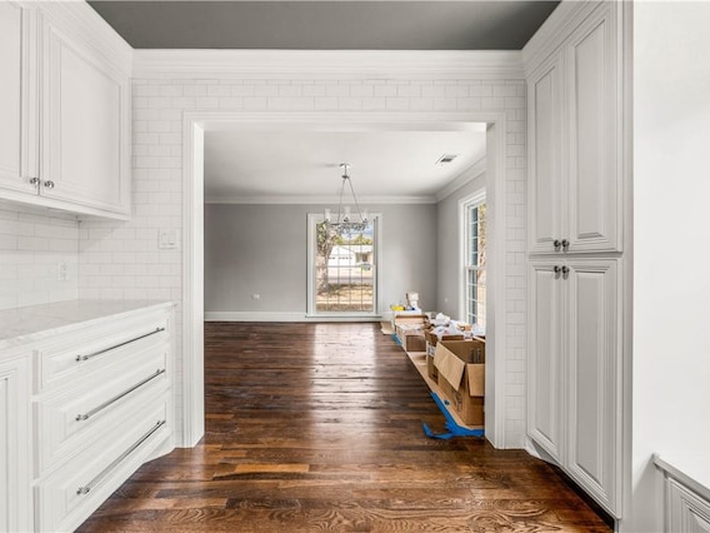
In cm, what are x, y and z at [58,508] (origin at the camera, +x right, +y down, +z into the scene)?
(-110, 89, 141)

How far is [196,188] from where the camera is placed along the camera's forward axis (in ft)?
7.89

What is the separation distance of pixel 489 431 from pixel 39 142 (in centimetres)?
285

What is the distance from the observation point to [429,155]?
489 centimetres

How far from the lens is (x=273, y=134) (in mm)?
4060

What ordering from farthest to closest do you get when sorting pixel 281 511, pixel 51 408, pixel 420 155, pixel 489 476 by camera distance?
pixel 420 155, pixel 489 476, pixel 281 511, pixel 51 408

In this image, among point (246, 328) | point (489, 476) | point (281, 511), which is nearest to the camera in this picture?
point (281, 511)

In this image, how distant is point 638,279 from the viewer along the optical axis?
60.6 inches

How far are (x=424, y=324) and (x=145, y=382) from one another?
4.26 m

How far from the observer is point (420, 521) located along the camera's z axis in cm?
173

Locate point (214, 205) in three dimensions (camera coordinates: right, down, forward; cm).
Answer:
(-286, -123, 785)

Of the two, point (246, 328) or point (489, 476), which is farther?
point (246, 328)

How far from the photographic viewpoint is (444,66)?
7.93ft

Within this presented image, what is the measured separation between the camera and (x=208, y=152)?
470 cm

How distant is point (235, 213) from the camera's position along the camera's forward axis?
310 inches

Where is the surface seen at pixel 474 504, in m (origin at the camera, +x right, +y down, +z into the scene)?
(0.56, 1.12, 1.86)

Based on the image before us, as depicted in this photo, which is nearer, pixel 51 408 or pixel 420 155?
pixel 51 408

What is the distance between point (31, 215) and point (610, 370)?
2876 mm

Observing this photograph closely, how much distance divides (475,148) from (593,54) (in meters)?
2.88

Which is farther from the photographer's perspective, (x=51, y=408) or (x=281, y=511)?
(x=281, y=511)

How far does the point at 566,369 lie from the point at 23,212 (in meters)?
2.87

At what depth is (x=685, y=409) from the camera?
1566 mm

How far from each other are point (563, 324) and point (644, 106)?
3.35 feet
